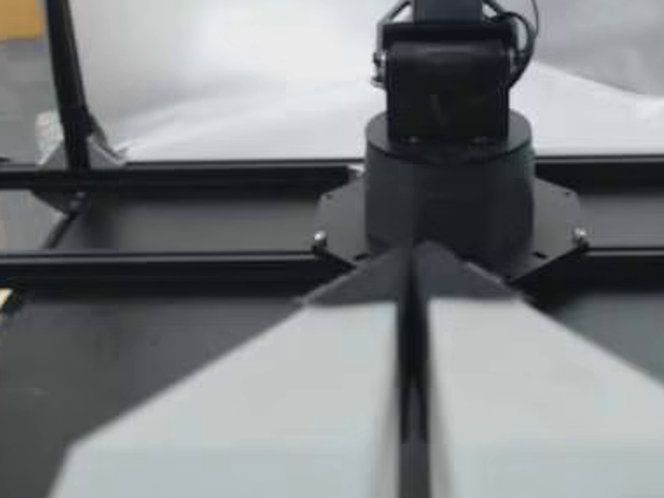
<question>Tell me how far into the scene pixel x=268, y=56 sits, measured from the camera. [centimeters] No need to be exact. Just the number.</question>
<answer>107</answer>
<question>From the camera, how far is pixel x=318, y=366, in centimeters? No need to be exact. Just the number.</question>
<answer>9</answer>
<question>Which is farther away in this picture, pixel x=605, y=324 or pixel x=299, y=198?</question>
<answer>pixel x=299, y=198</answer>
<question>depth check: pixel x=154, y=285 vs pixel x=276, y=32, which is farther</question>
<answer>pixel x=276, y=32</answer>
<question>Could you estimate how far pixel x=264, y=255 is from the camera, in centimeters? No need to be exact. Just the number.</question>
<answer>79</answer>
